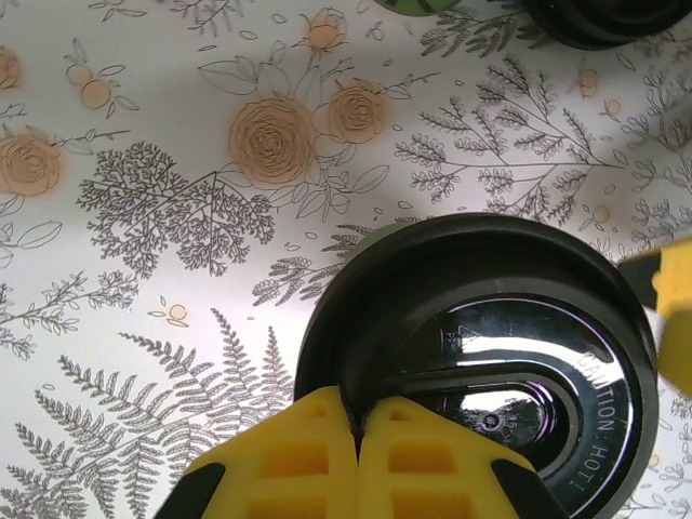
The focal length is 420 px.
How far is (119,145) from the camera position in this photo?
0.610ft

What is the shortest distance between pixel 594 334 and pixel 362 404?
5.2cm

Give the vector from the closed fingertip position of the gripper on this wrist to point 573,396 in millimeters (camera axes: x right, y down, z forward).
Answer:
(49, -4, 0)

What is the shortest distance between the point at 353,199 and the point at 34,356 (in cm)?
16.4

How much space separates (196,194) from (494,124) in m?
0.15

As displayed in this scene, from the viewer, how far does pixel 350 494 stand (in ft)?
0.19

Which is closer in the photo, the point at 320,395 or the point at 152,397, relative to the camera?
the point at 320,395

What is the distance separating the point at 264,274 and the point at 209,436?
0.09 metres

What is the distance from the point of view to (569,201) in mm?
218

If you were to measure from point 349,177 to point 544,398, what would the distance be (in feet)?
0.44

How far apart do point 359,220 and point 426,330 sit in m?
0.12

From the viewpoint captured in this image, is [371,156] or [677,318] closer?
[677,318]

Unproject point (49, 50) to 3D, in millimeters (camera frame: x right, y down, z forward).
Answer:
(-128, -89, 178)

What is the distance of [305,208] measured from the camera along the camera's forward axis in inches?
7.89

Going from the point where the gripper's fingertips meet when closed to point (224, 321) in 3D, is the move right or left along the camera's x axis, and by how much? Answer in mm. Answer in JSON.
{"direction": "left", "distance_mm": 62}

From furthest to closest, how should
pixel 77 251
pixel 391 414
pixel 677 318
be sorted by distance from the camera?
pixel 77 251 > pixel 677 318 > pixel 391 414

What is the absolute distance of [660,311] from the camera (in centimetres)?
15.9

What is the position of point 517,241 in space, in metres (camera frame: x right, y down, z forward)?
(0.037, -0.004, 0.093)

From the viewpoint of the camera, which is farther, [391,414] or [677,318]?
[677,318]

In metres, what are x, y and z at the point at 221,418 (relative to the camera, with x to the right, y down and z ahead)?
(-0.063, 0.078, 0.207)

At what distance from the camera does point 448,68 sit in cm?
20.2

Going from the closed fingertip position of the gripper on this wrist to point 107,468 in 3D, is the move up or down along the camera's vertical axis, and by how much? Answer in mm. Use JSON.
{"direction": "down", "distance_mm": 67}

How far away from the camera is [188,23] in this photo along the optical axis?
0.18 m

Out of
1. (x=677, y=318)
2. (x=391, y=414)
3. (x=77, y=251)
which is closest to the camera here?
(x=391, y=414)

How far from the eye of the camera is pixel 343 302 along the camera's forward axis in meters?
0.09

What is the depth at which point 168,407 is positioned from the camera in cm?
20.3

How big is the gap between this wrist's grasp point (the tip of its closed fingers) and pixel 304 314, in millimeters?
115
